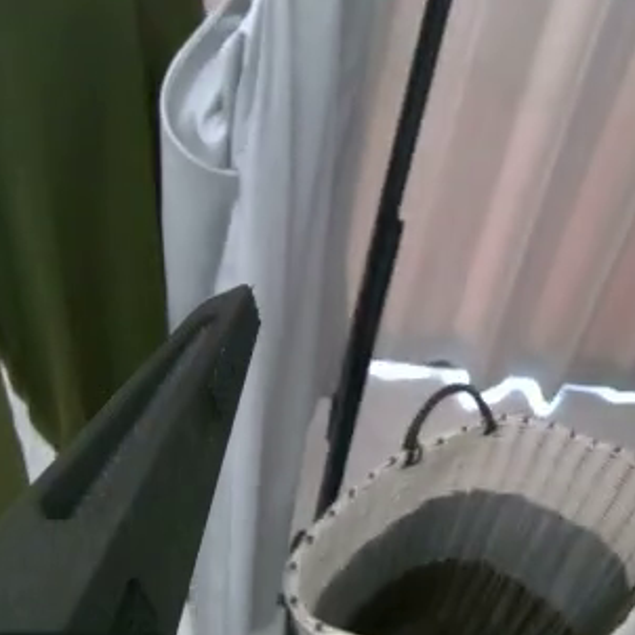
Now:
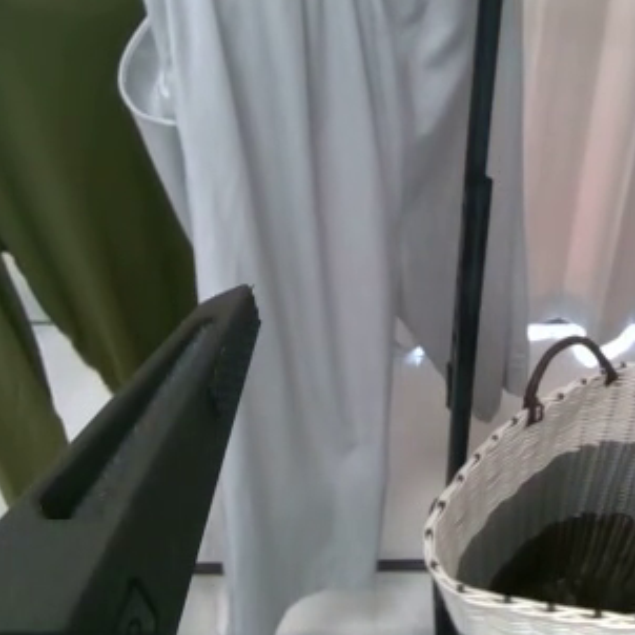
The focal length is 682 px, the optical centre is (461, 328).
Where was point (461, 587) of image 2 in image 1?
[320, 626]
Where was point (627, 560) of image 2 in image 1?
[484, 609]
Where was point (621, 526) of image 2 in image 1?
[482, 574]
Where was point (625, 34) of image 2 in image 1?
[542, 102]
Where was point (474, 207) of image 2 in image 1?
[383, 244]
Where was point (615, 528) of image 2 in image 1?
[476, 576]
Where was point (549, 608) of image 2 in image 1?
out of view
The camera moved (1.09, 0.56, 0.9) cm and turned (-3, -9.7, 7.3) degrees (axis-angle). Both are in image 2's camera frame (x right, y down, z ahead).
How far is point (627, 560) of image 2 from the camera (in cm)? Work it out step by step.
Match in image 1: (484, 609)
Lens distortion: small
With the camera's turn undone = (484, 609) rotated by (3, 9.7, -7.3) degrees = (633, 562)
Disparity in x = 633 - 627 = 6 px, too small to triangulate
Estimated depth ≈ 105.1 cm
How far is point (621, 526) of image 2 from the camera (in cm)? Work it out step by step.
Match in image 1: (482, 574)
Lens distortion: small
With the camera's turn undone = (482, 574) rotated by (3, 9.7, -7.3) degrees = (627, 528)
Disparity in x = 627 - 621 = 6 px, too small to triangulate
Estimated depth ≈ 106.5 cm
